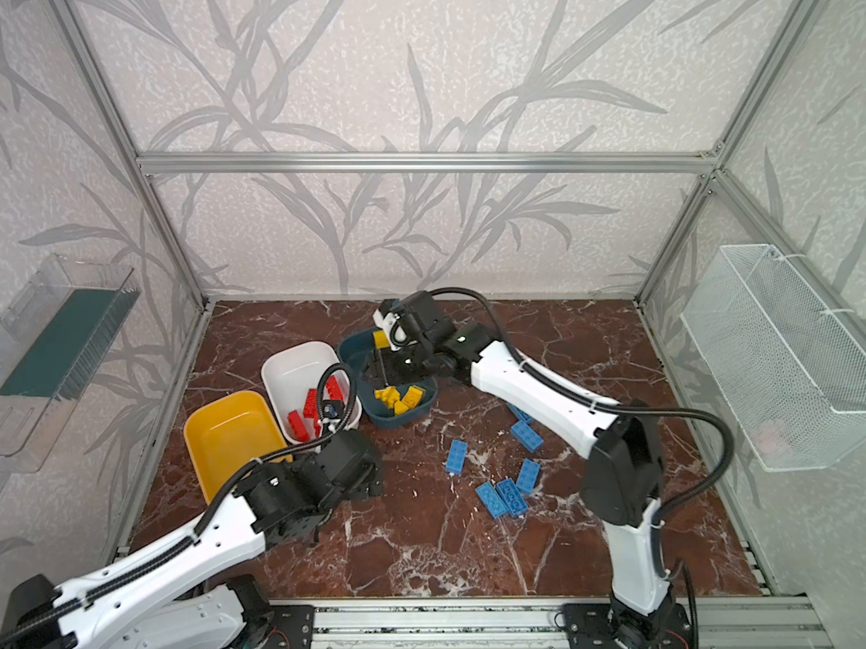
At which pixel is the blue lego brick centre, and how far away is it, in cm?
(459, 449), 94.0 cm
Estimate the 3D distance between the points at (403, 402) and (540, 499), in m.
0.328
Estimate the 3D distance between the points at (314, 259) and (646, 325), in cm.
88.4
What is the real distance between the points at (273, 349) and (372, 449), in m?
0.611
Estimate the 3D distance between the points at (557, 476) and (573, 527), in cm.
9.9
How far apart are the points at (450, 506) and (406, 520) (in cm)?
8.7
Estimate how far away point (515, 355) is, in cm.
60.2
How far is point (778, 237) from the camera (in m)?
0.818
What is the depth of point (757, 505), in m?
0.890
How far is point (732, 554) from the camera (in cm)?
83.0
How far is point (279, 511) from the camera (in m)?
0.506
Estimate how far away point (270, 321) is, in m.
1.190
